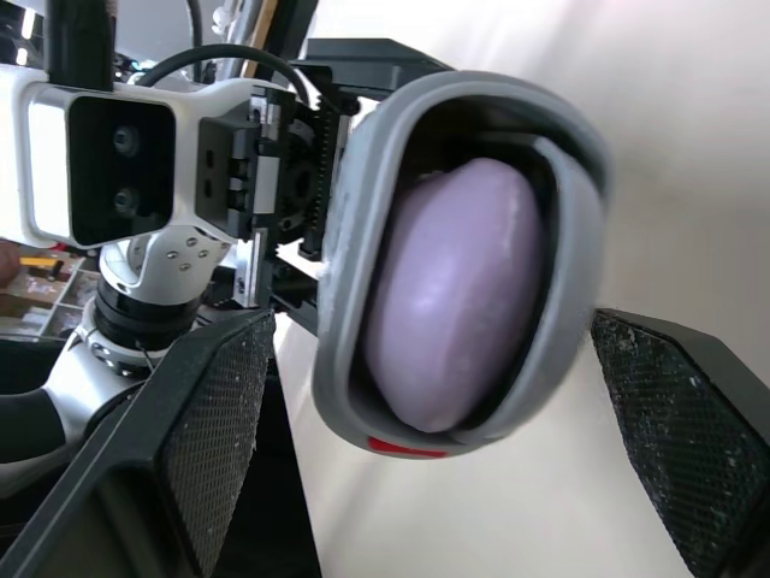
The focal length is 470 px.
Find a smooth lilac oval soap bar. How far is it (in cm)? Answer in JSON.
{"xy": [458, 282], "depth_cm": 6.6}
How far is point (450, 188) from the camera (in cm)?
7.2
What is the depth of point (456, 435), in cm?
7.8
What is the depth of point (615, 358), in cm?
8.5
